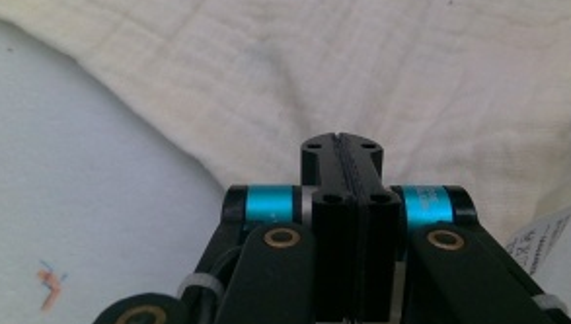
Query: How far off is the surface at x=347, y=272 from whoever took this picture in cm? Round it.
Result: 8
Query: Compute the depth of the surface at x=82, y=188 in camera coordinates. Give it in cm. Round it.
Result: 13
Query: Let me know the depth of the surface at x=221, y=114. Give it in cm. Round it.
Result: 14
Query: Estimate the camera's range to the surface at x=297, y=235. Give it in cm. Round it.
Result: 7
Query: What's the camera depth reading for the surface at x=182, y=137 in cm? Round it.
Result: 14
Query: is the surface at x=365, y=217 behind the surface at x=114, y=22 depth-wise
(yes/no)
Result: no
